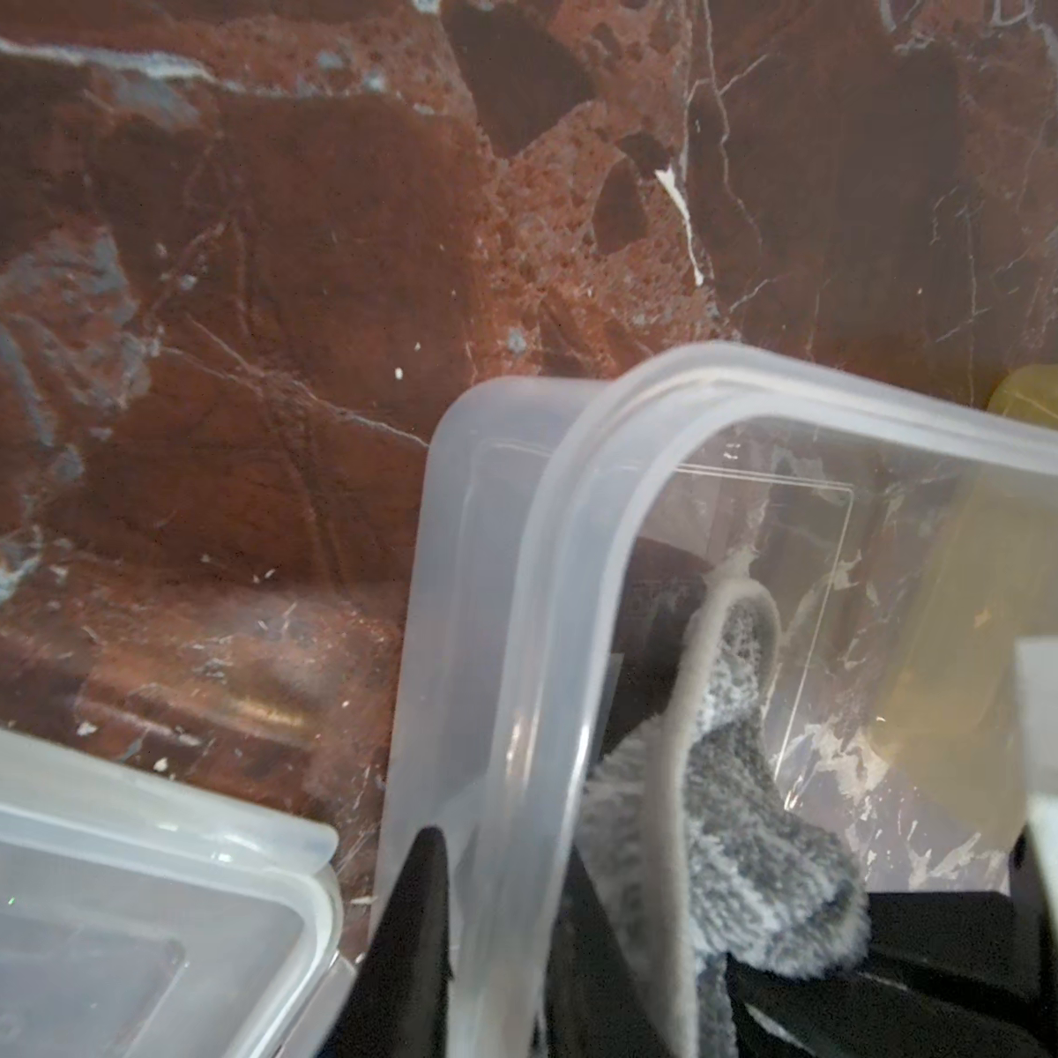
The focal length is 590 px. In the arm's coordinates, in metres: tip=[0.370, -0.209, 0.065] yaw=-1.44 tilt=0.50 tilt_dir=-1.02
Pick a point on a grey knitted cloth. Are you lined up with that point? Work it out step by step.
Grey knitted cloth: at (719, 875)
Going straight down, the gripper lands at: (405, 700)
Error right in the image ~ 0.046 m
Error up in the image ~ -0.019 m
Image right, in the arm's axes = (cos(yaw), sin(yaw)) = (cos(-1.44), sin(-1.44)) = (0.130, -0.991)
Image up, in the arm's axes = (-sin(yaw), cos(yaw)) = (0.991, 0.130)
Move = error right * image right + error up * image up = 0.046 * (0.130, -0.991) + (-0.019) * (0.991, 0.130) = (-0.013, -0.048) m
Target = tip + move = (0.370, -0.209) + (-0.013, -0.048) = (0.357, -0.257) m
Distance to move = sqrt((-0.013)**2 + (-0.048)**2) = 0.050 m
Lined up (within 0.02 m)? 0.050 >= 0.02, so no
